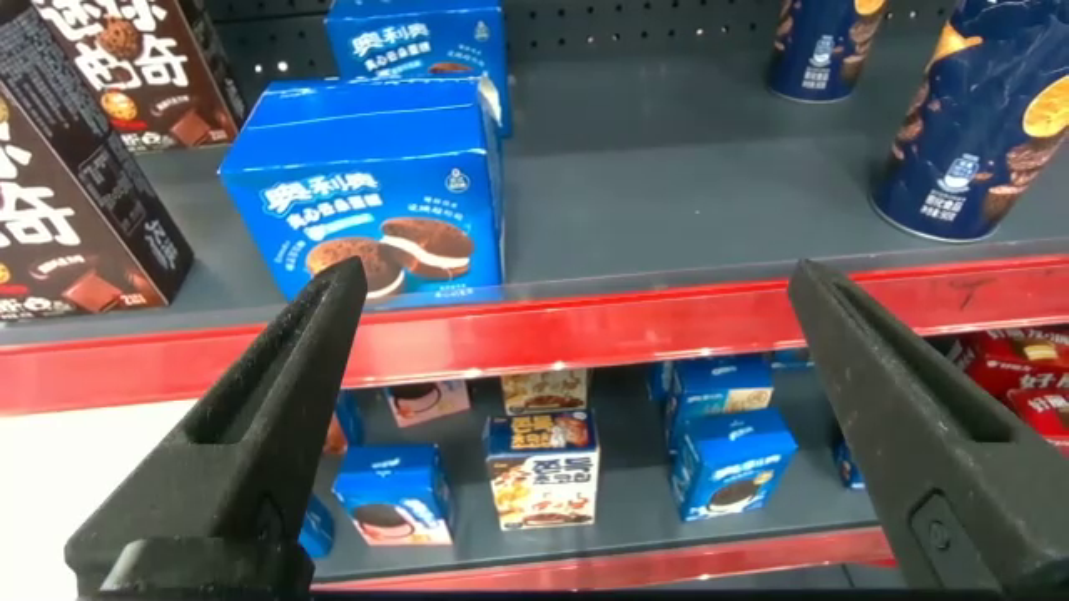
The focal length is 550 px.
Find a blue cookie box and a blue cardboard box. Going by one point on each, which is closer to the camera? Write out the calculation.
Blue cookie box: at (309, 181), depth ≈ 22.5 cm
Blue cardboard box: at (737, 449), depth ≈ 53.4 cm
Depths: 22.5 < 53.4
Closer: blue cookie box
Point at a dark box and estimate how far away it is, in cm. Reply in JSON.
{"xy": [94, 249], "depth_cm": 25.8}
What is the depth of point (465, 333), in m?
0.290
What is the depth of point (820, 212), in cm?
33.2
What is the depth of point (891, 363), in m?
0.090
